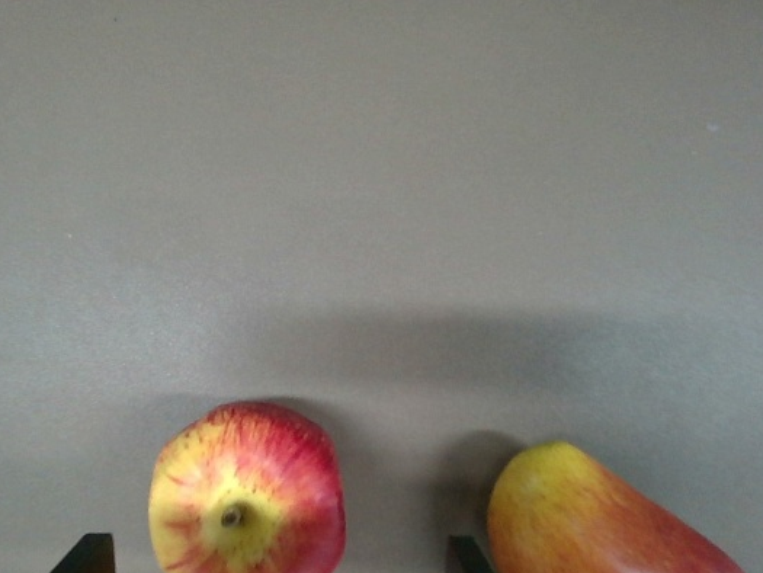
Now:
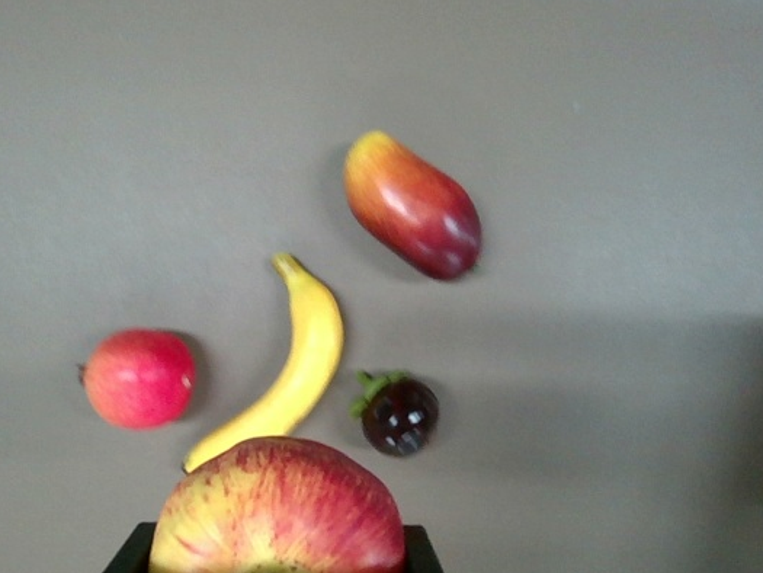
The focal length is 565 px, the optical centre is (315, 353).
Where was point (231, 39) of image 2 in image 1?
[273, 251]
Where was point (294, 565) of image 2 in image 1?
moved
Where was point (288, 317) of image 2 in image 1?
out of view
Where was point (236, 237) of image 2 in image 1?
out of view
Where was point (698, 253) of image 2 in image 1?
out of view
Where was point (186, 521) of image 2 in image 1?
moved
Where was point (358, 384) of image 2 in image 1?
out of view
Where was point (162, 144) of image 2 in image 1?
[140, 430]
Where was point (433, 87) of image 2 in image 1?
[634, 342]
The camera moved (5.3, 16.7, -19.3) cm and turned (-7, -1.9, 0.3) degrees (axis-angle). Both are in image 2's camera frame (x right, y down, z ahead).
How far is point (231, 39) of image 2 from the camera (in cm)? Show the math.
Match in image 1: (273, 251)
Lens distortion: small
Without the rotation = (273, 251) rotated by (7, 1.9, -0.3) degrees = (290, 178)
Shift in y = 178 - 39 = 139 px
Pixels from centre = 178 - 353 = -175 px
Depth = (focal length * move down - pixels from centre * move ahead) / shift = (565 * 16.7 - (-175) * (-19.3)) / 139 = (9435.5 - 3377.5) / 139 = 6058 / 139 = 43.6 cm
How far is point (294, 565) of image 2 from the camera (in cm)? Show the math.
Match in image 1: it moved, so can't triangulate
Depth by eye: about 12.9 cm
